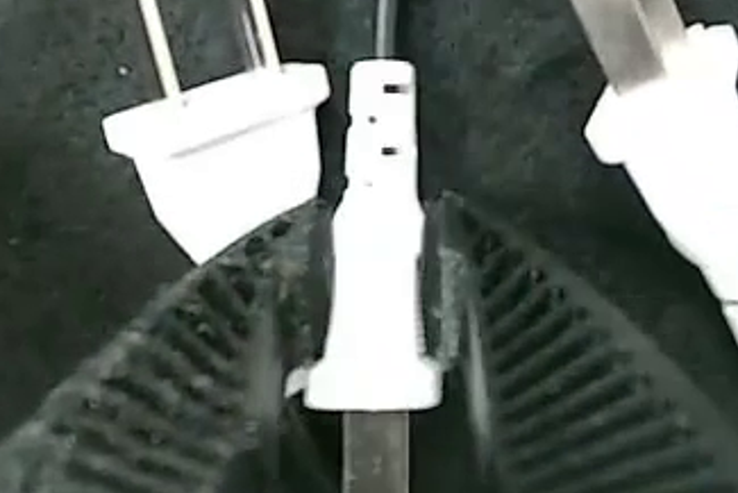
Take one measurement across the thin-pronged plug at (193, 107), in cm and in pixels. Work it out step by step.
Actual size ~ 2.1 cm
Endpoints: (121, 154), (276, 54)
Size in the image = sqrt((276 - 121)**2 + (154 - 54)**2) = 184 px
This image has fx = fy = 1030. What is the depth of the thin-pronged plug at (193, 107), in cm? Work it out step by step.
Distance = focal length * actual size / size in the image = 1030 * 2.1 / 184 = 11.8 cm
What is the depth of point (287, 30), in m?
0.13
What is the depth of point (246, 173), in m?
0.12
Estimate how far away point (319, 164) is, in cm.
12.4
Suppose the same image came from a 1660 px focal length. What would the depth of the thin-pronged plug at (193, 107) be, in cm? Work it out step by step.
Distance = focal length * actual size / size in the image = 1660 * 2.1 / 184 = 18.9 cm
